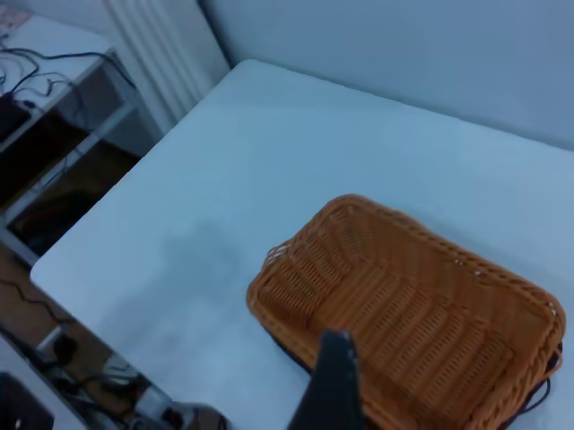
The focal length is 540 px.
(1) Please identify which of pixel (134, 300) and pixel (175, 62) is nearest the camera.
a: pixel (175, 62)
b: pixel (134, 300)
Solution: b: pixel (134, 300)
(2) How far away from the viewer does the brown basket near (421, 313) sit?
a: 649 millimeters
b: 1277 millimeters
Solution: a: 649 millimeters
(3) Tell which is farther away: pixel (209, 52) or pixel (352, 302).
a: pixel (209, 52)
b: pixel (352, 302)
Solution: a: pixel (209, 52)
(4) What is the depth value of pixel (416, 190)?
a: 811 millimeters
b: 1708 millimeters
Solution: a: 811 millimeters
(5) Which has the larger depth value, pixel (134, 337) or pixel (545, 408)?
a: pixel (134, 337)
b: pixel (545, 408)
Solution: a: pixel (134, 337)
